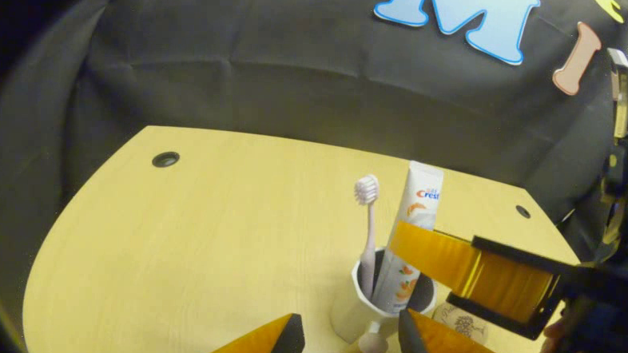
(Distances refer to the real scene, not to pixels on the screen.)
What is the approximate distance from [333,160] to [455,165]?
1.161 feet

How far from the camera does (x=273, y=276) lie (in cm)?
29.9

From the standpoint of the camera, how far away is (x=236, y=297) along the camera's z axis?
26.1 centimetres

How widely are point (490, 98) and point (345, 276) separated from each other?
0.60m

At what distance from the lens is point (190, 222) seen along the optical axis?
1.151 ft

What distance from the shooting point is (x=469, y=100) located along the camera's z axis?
0.53m

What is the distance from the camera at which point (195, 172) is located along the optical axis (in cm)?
45.9

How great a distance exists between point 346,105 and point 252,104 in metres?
0.23

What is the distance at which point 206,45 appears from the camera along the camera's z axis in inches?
20.13

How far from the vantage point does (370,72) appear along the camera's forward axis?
533 millimetres

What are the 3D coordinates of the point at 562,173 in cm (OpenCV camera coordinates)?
(83.7, -5.5, 56.6)

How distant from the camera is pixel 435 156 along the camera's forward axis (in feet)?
2.07

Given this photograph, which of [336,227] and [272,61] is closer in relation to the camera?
[336,227]

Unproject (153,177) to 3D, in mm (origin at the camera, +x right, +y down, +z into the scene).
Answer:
(-310, -9, 423)

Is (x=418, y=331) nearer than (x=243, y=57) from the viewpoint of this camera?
Yes

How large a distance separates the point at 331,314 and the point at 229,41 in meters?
0.64

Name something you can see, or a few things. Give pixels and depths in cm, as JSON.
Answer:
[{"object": "white cup", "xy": [359, 308], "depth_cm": 18.7}, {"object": "toothbrush", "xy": [368, 263], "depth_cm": 19.7}, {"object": "round coaster", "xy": [463, 324], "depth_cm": 25.6}]
